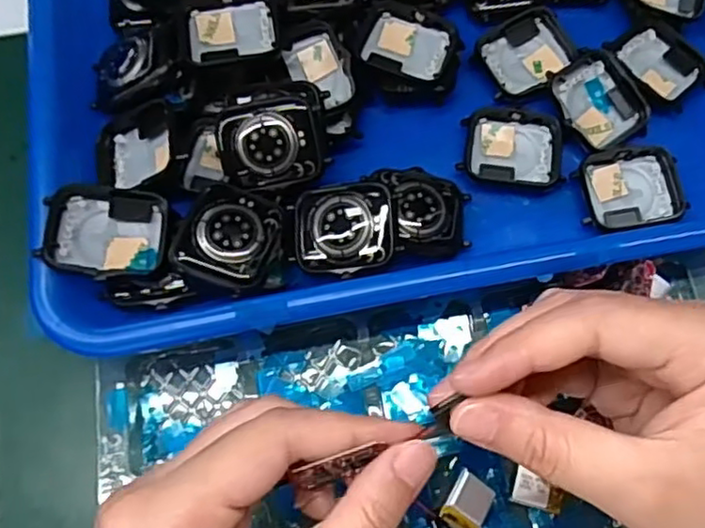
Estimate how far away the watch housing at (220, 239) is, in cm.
25.7
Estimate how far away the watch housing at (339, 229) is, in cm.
26.4
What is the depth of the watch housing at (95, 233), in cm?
25.7
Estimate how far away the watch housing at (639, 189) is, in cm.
29.5
